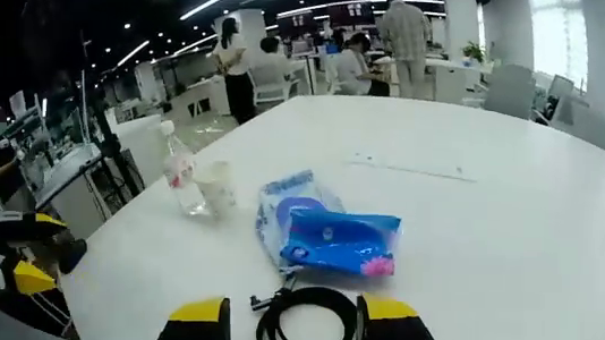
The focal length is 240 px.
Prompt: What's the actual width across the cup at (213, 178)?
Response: 52 mm.

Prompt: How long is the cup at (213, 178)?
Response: 91 mm.

